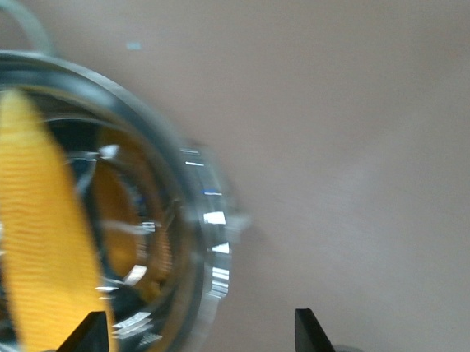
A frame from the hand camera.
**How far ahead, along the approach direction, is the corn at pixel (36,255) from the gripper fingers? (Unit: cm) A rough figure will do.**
6 centimeters.

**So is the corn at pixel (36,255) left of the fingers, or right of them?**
Left.

